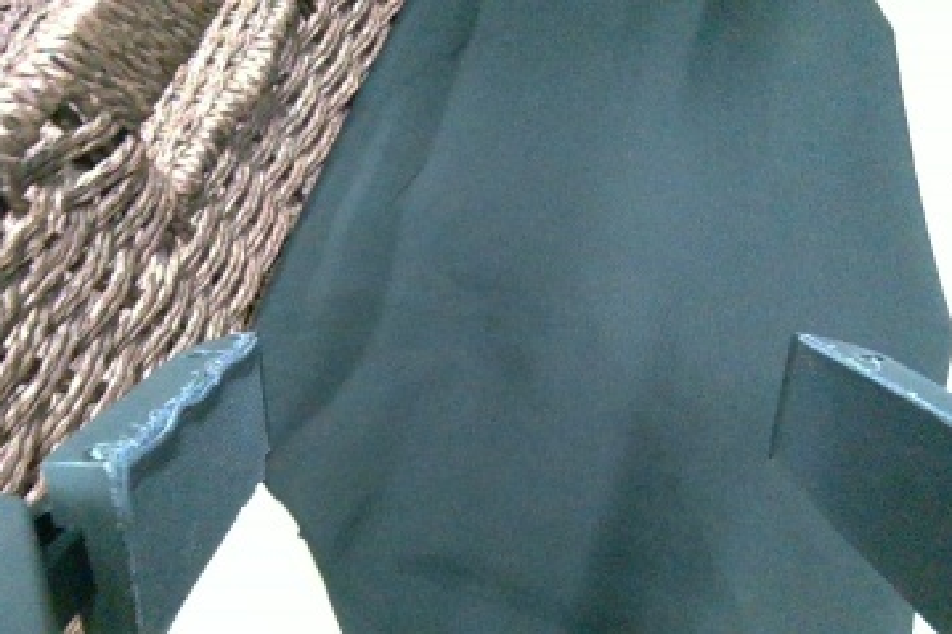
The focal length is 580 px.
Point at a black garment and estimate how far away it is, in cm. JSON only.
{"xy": [616, 200], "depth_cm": 19.3}
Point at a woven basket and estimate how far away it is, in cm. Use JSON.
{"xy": [123, 123], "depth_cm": 14.1}
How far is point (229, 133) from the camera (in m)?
0.18
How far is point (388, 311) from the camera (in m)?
0.19
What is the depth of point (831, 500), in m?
0.08
